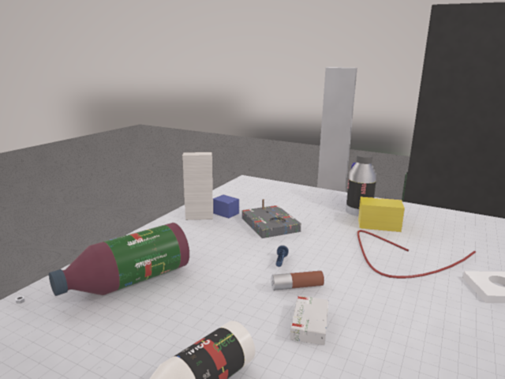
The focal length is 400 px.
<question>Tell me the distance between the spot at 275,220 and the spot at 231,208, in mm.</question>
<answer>approx. 94 millimetres</answer>
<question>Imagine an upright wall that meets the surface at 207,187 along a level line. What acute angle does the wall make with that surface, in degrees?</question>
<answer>approx. 0°</answer>
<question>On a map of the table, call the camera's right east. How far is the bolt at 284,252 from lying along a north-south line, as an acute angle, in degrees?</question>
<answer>approx. 12°</answer>
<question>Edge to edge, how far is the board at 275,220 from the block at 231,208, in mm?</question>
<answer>approx. 18 millimetres</answer>
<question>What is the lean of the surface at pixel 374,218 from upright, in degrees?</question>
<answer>approx. 0°</answer>
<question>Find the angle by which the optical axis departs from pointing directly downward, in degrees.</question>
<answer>approx. 71°</answer>
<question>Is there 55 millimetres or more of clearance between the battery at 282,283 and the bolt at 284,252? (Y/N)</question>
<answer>N</answer>
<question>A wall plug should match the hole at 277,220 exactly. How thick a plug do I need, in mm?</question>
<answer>approx. 31 millimetres</answer>
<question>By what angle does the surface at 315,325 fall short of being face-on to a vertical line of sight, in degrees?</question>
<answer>approx. 0°</answer>
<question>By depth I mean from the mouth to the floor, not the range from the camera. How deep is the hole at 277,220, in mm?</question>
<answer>approx. 5 millimetres</answer>
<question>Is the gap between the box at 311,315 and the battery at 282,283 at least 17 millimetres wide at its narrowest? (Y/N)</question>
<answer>Y</answer>
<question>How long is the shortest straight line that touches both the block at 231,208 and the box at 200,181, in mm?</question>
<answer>approx. 7 millimetres</answer>
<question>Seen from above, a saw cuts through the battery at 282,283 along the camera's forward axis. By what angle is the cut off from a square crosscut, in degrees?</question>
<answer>approx. 11°</answer>
